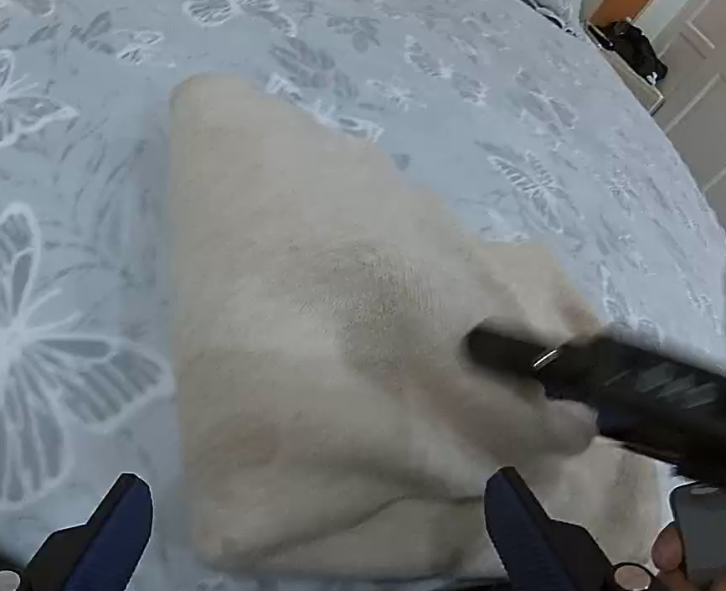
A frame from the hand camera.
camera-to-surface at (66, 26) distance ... 355 mm.
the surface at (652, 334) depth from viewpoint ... 508 mm.
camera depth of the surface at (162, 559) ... 188 mm.
